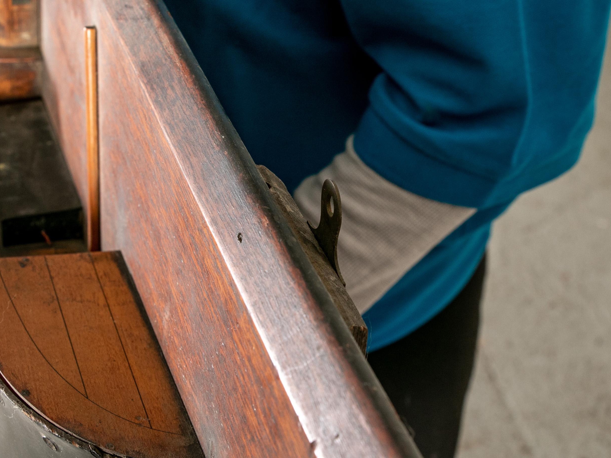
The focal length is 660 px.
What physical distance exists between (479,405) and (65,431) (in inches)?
57.8

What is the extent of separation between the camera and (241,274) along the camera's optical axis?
14.4 inches

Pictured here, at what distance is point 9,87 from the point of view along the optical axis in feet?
2.96

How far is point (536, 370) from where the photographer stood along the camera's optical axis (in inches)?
70.5

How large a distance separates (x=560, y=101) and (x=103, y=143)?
0.46 m

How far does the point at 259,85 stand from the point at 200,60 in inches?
2.8

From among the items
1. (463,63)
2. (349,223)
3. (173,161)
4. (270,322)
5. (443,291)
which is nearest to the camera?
(270,322)

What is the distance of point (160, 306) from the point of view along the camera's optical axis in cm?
52

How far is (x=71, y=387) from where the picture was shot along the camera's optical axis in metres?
0.47

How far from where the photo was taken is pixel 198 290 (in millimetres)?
429

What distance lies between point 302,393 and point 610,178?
6.91 ft

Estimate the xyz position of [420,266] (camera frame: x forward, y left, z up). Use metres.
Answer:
(0.80, -0.14, -0.05)

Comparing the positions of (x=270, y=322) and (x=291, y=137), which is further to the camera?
(x=291, y=137)

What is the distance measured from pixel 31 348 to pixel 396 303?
0.46m

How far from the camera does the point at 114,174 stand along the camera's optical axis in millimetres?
609

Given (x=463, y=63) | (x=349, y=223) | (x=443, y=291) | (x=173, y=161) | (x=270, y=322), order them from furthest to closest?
(x=443, y=291) > (x=349, y=223) > (x=463, y=63) > (x=173, y=161) > (x=270, y=322)

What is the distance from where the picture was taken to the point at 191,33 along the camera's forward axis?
0.73m

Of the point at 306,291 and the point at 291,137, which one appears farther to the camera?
the point at 291,137

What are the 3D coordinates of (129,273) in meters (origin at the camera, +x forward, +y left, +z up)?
(0.59, 0.16, -0.04)

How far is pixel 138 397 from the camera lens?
0.49 m

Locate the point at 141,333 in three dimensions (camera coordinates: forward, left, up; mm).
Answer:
(540, 133, -85)

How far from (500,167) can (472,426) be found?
47.4 inches
